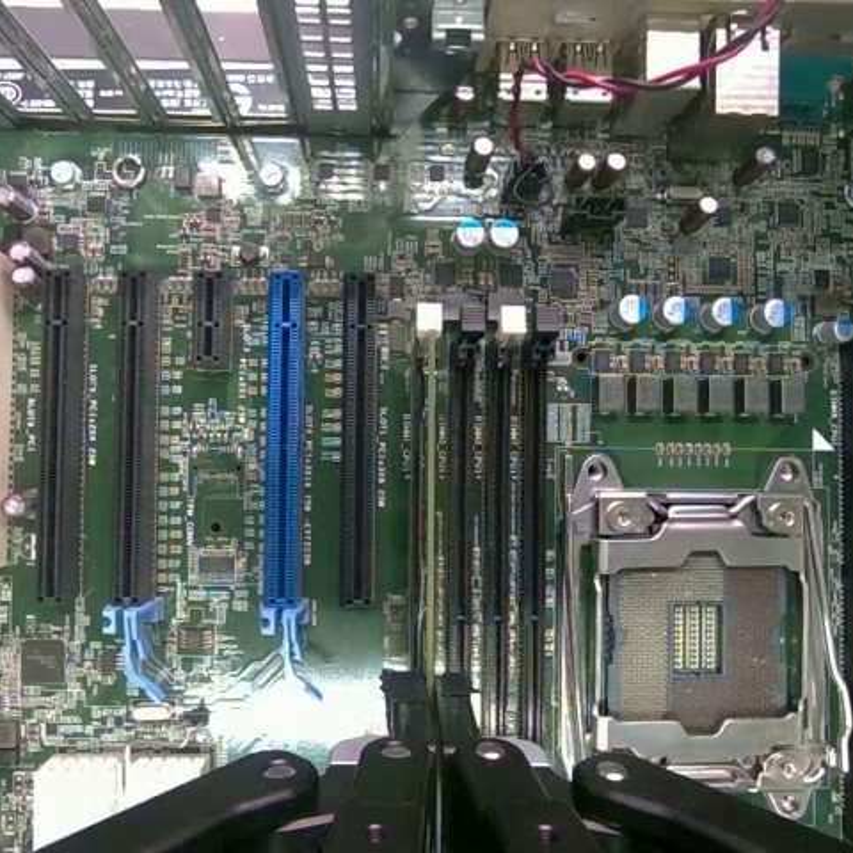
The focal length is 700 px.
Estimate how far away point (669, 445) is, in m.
0.199
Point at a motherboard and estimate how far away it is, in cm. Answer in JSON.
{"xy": [256, 425], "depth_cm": 19.7}
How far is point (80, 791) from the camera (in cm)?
18.4
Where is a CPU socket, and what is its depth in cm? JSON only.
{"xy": [699, 653], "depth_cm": 19.7}
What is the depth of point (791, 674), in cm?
19.7
